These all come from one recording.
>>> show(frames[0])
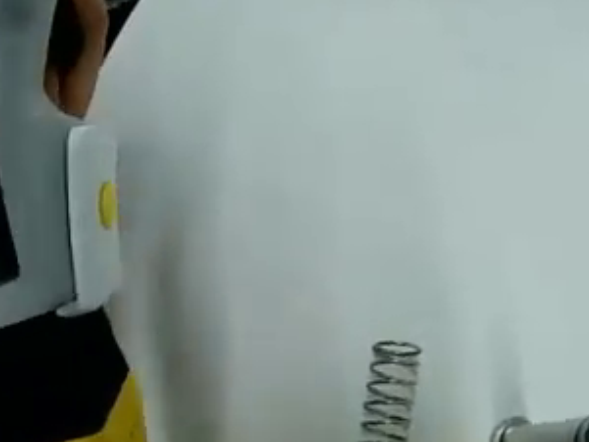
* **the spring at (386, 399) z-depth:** 0.12 meters
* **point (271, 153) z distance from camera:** 0.18 meters
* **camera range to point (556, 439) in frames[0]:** 0.07 meters
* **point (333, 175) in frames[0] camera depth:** 0.17 meters
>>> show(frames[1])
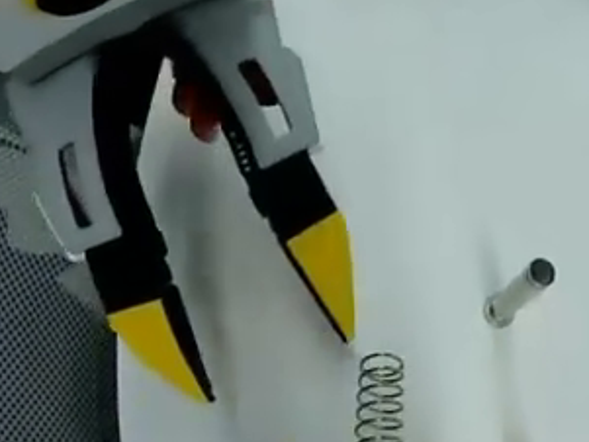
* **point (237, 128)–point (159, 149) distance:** 0.16 meters
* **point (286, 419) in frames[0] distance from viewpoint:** 0.12 meters
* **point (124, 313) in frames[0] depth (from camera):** 0.15 meters
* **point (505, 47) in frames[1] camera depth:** 0.27 meters
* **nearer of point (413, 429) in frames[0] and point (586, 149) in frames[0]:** point (413, 429) in frames[0]
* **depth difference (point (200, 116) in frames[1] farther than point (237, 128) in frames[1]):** 0.02 meters
